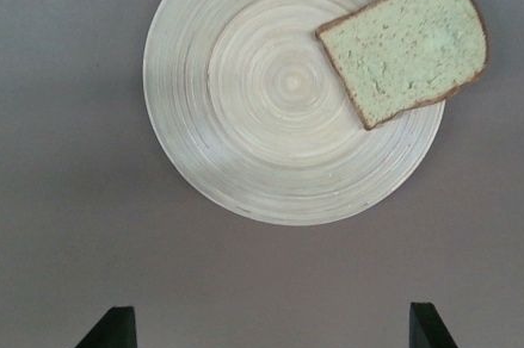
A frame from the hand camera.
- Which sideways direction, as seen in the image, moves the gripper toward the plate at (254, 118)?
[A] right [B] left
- B
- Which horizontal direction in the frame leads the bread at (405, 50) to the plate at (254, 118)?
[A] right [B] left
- B
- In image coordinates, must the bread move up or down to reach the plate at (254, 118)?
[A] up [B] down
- B
